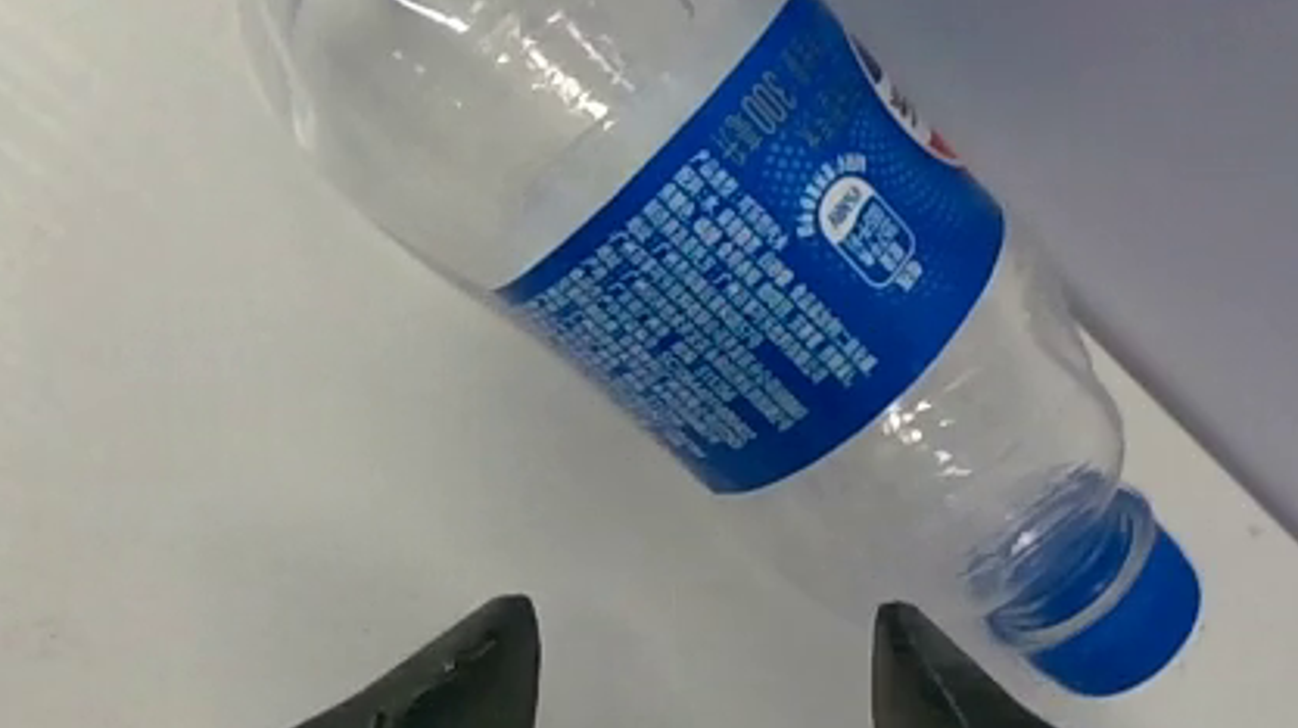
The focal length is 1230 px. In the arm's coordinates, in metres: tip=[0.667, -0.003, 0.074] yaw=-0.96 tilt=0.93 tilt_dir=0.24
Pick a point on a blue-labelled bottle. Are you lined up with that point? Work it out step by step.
Blue-labelled bottle: at (854, 350)
Spot straight below the gripper: (582, 588)
Offset right in the picture ≈ 0.013 m
Offset up in the picture ≈ 0.034 m
Picture right, in the arm's axes = (cos(yaw), sin(yaw)) = (cos(-0.96), sin(-0.96)) = (0.574, -0.819)
Picture up, in the arm's axes = (-sin(yaw), cos(yaw)) = (0.819, 0.574)
Move = offset right · picture right + offset up · picture up = 0.013 · (0.574, -0.819) + 0.034 · (0.819, 0.574) = (0.035, 0.009) m
Target = tip + move = (0.667, -0.003) + (0.035, 0.009) = (0.702, 0.006) m
Length of the move = √(0.035² + 0.009²) = 0.036 m
Lined up (within 0.02 m)? 0.036 ≥ 0.02, so no
